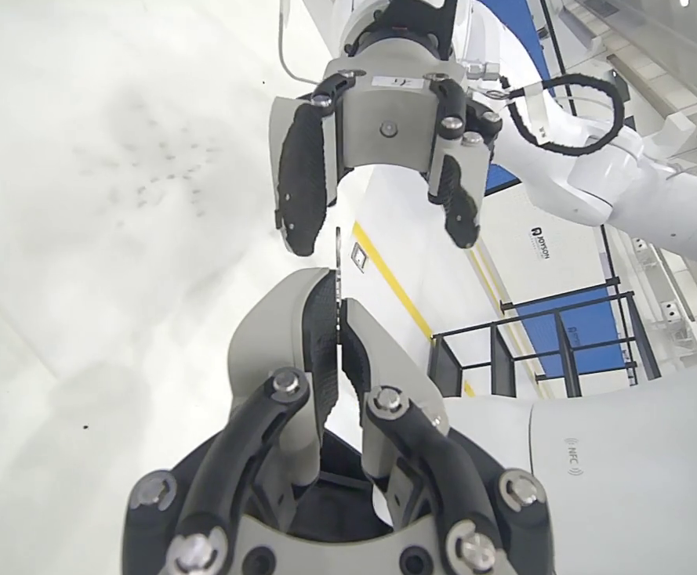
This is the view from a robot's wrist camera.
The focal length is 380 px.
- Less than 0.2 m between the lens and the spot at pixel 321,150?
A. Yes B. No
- A.
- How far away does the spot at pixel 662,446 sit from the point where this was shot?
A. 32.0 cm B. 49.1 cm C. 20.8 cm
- A.
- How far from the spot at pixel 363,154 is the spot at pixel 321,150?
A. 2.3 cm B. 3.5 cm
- B.
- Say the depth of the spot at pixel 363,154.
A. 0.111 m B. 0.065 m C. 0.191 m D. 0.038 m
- C.
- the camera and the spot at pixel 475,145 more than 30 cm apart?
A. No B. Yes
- A.
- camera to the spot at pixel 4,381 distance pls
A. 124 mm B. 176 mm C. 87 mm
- B.
